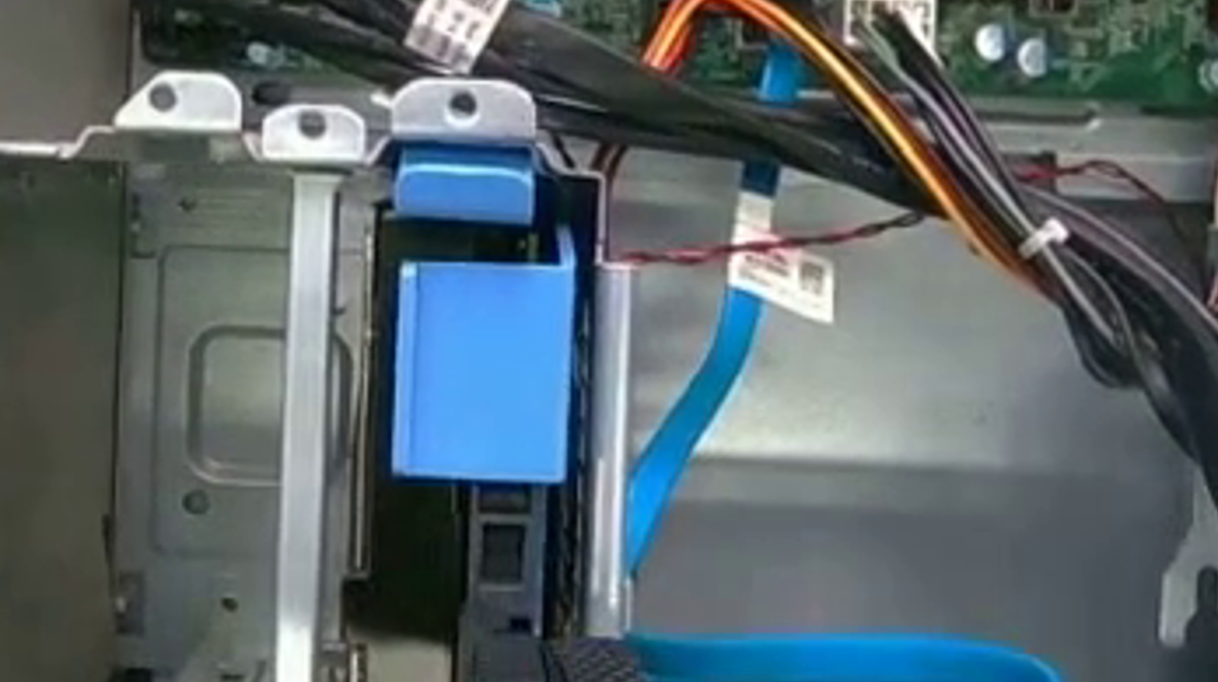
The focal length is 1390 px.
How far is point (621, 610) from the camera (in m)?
0.178
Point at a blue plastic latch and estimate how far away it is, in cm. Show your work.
Location: (484, 327)
Endpoints: (479, 481), (488, 265)
Span in the image = sqrt((488 - 479)^2 + (481 - 265)^2) = 216 px
Real span: about 2.6 cm
Depth = focal length * real span / span in the image = 1390 * 2.6 / 216 = 16.7 cm
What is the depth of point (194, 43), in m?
0.298
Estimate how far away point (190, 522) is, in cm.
32.1
